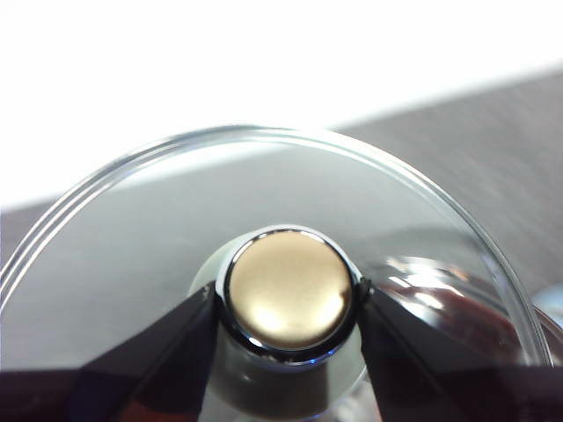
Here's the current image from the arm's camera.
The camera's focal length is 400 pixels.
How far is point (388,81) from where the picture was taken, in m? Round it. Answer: 0.76 metres
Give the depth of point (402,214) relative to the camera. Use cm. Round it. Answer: 62 centimetres
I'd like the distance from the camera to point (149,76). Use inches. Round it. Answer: 24 inches
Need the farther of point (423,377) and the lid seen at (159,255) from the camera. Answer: The lid seen at (159,255)
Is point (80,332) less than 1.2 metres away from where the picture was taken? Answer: Yes
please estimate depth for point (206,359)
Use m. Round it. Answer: 0.11 metres
